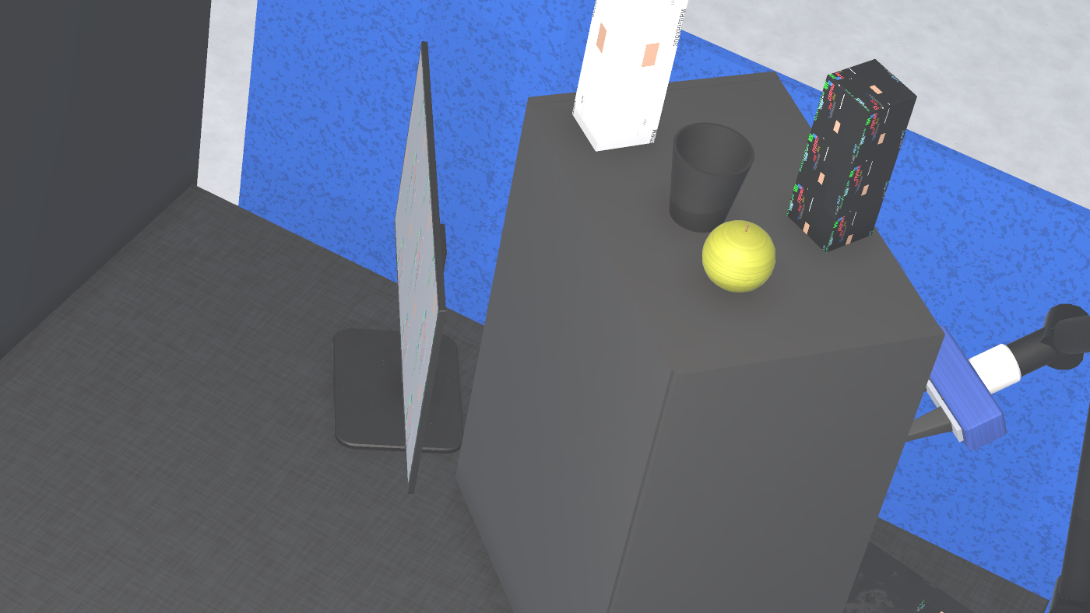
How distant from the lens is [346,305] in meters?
3.401

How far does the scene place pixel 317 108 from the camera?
11.735ft

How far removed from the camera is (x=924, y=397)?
10.953 feet

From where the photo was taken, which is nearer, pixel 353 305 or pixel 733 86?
pixel 733 86

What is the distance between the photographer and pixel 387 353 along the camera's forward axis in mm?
3330

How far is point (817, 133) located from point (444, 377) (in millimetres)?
869

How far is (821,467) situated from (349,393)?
809 millimetres

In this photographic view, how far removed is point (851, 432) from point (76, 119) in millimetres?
1101

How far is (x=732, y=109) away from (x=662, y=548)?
0.516 meters

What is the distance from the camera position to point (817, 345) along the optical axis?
255.0cm

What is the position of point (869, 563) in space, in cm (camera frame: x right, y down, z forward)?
(42.1, 33.4, 319.8)

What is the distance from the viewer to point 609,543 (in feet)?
8.896

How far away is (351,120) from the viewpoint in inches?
140.08

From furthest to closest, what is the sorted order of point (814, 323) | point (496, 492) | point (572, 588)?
point (496, 492) → point (572, 588) → point (814, 323)

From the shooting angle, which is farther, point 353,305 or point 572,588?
point 353,305

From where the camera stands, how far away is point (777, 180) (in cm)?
273.8

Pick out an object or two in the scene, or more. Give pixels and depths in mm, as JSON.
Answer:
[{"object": "monitor", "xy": [407, 356], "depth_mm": 3146}, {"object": "cup", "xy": [707, 174], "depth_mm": 2582}]

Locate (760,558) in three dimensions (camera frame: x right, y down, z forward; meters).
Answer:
(0.242, 0.283, 2.765)
